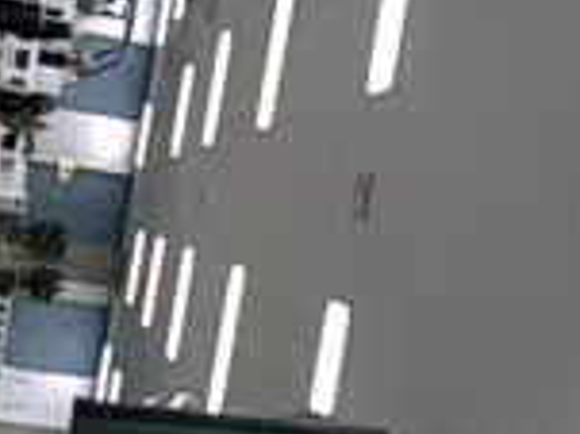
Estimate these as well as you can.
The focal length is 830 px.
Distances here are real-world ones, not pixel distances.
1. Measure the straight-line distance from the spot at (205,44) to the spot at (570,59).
The spot at (205,44) and the spot at (570,59) sit about 678 centimeters from each other.
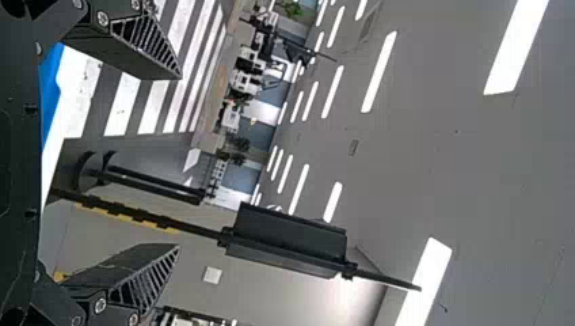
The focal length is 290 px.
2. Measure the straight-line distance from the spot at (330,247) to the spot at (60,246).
The spot at (330,247) and the spot at (60,246) sit about 198 centimeters from each other.
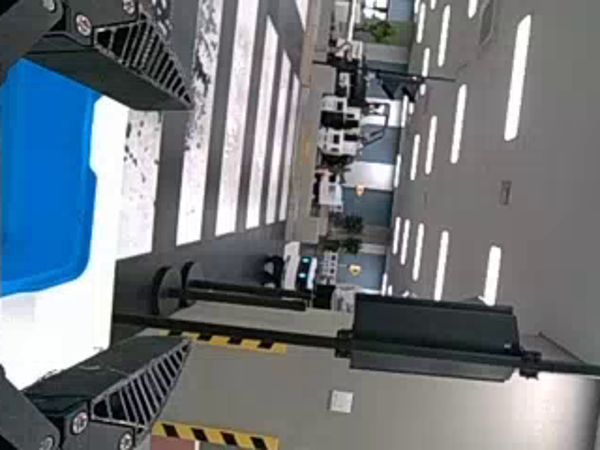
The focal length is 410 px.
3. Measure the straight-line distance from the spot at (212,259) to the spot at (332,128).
The spot at (212,259) and the spot at (332,128) sit about 634 centimeters from each other.
